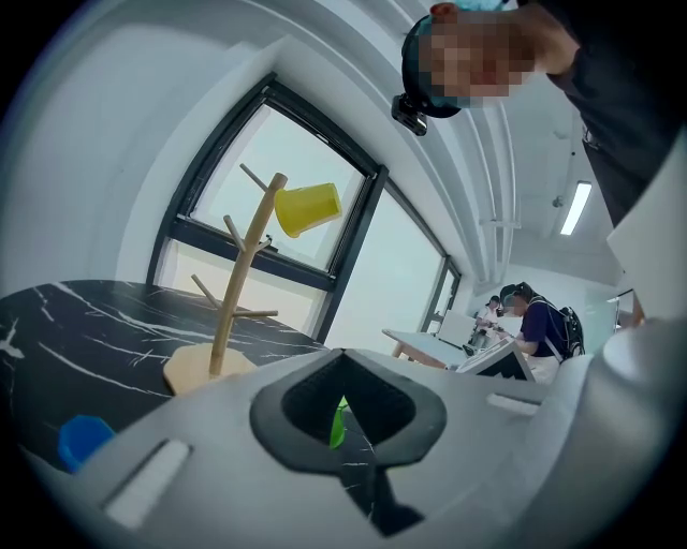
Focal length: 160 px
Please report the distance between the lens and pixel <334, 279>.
~38.4 in
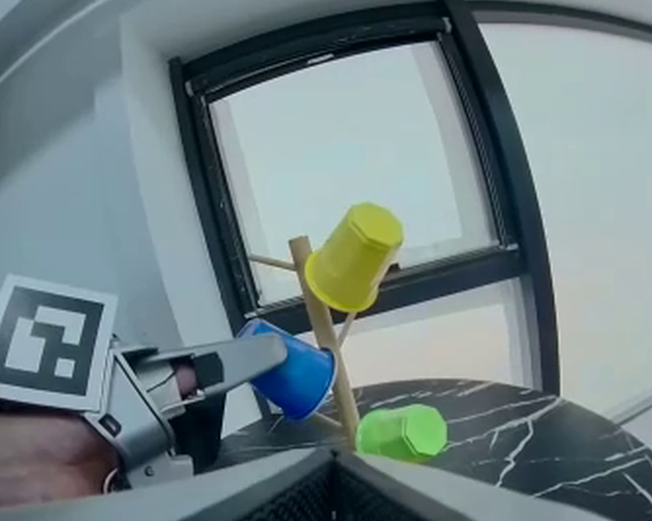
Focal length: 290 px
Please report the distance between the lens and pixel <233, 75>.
~33.1 in
